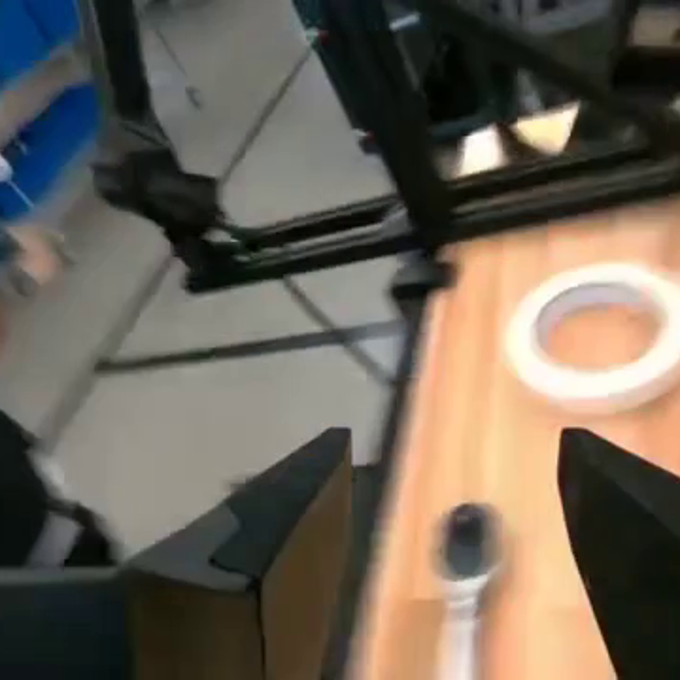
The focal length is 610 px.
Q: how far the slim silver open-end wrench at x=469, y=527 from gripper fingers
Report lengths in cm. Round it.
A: 22
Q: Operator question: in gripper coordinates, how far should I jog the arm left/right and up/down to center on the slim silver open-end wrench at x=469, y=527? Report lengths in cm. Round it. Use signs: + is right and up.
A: [3, -14]
